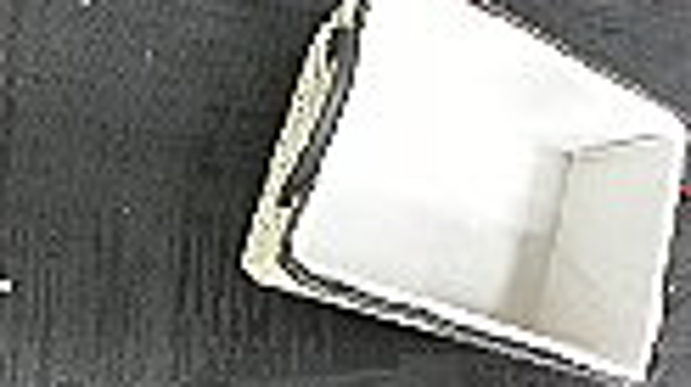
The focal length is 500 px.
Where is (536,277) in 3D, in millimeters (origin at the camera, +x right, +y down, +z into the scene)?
(241, 106, 625)

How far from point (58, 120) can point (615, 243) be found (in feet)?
1.902

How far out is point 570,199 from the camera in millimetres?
636

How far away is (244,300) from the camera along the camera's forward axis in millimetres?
518

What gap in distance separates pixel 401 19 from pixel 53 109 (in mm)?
334

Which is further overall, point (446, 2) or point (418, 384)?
point (418, 384)

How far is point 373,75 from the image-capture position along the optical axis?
1.905 feet

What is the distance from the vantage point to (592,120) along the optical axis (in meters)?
0.552

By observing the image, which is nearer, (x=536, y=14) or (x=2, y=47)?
(x=2, y=47)

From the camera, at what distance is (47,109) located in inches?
18.70

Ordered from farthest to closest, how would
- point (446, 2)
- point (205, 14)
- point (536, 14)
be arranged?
point (536, 14) > point (205, 14) > point (446, 2)

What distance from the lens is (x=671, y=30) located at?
783 millimetres

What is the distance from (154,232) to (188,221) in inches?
1.32

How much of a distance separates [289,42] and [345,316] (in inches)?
12.21

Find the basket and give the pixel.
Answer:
(480, 176)

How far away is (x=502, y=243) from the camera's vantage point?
0.615 meters

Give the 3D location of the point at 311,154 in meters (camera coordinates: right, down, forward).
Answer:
(-0.023, -0.027, 0.355)

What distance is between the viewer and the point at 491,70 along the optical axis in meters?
0.520
